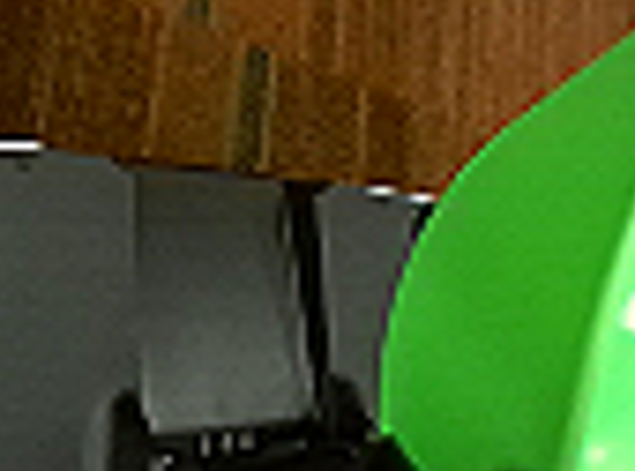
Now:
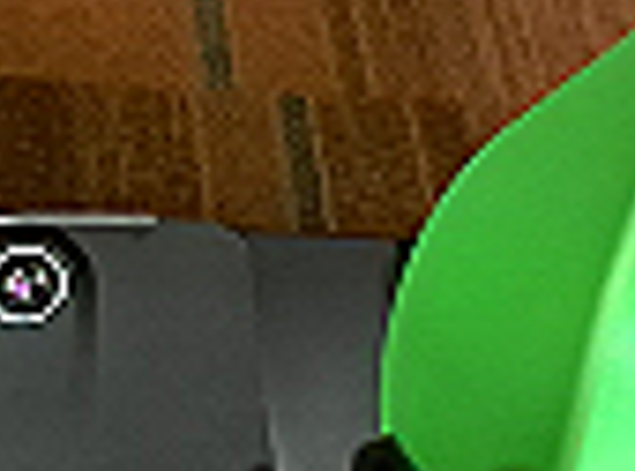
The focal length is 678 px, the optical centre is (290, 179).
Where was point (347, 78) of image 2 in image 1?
[314, 49]
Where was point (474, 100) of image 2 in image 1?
[425, 105]
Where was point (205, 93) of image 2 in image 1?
[178, 21]
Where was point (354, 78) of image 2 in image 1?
[321, 51]
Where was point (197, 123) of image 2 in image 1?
[163, 47]
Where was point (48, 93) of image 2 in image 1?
out of view
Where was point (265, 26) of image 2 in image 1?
out of view
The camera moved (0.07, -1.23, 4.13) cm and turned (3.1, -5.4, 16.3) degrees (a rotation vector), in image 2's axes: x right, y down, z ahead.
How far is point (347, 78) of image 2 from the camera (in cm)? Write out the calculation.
In image 1: (314, 49)
Lens distortion: small
Without the rotation = (314, 49) rotated by (-3.1, 5.4, -16.3) degrees = (345, 75)
Disparity in y = 75 - 78 = -3 px, too small to triangulate
Estimated depth ≈ 101.3 cm
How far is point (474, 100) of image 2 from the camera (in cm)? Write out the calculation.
In image 1: (425, 105)
Lens distortion: small
Without the rotation = (425, 105) rotated by (-3.1, 5.4, -16.3) degrees = (469, 96)
Disparity in x = 469 - 474 = -5 px, too small to triangulate
Estimated depth ≈ 112.0 cm
